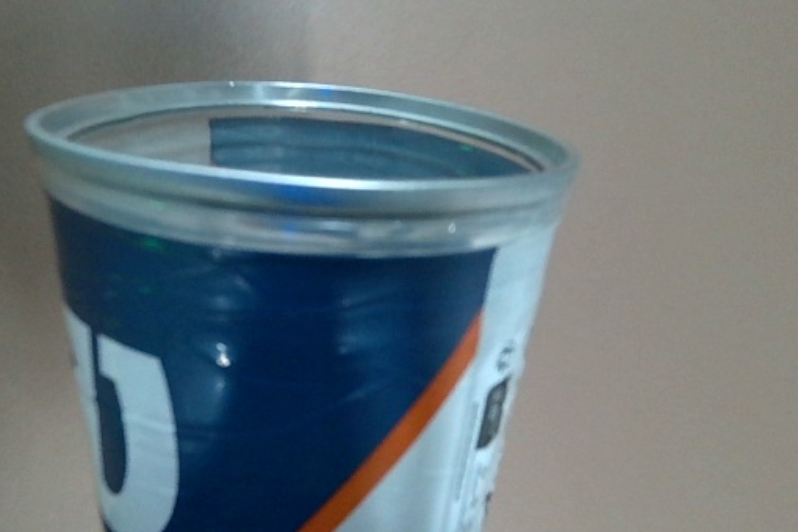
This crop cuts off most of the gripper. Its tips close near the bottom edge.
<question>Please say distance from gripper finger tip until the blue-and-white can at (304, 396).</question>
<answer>Approximately 81 mm.</answer>
